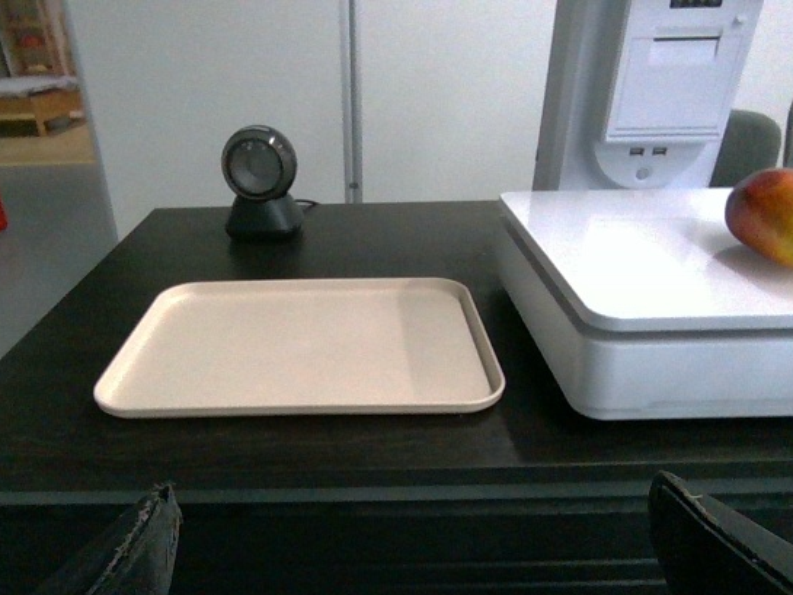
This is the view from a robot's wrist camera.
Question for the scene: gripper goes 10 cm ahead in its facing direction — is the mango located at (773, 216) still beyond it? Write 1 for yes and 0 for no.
1
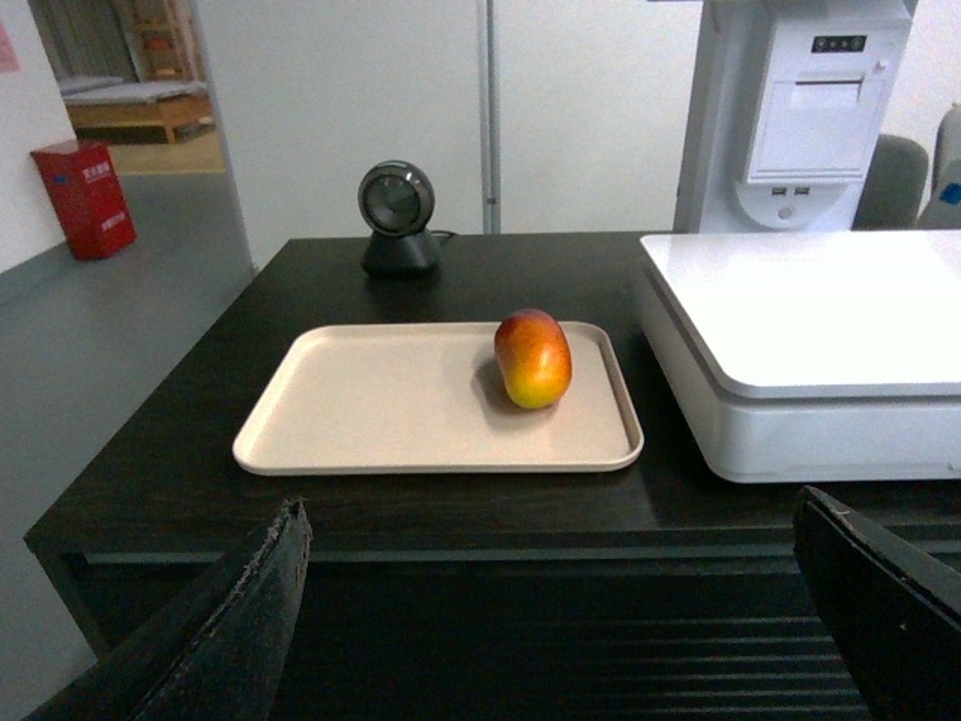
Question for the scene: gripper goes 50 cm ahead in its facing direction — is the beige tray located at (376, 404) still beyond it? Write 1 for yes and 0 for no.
0
